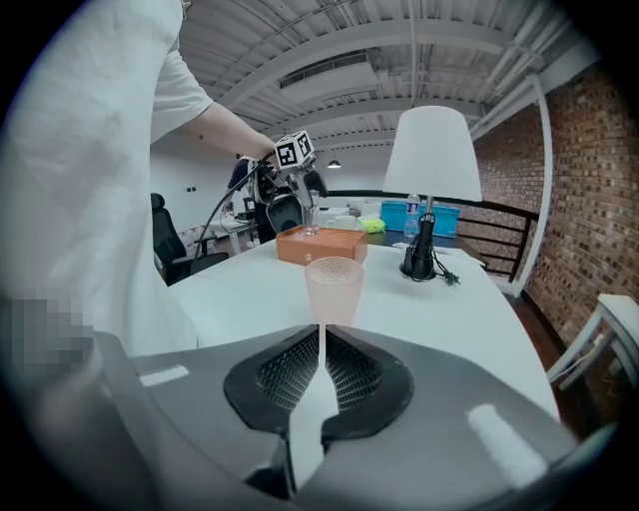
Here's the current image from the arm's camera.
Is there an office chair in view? Yes, on the left.
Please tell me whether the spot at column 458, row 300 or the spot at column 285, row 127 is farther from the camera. the spot at column 285, row 127
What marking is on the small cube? It has black-and-white square marker patterns on its faces.
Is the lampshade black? No, it's white.
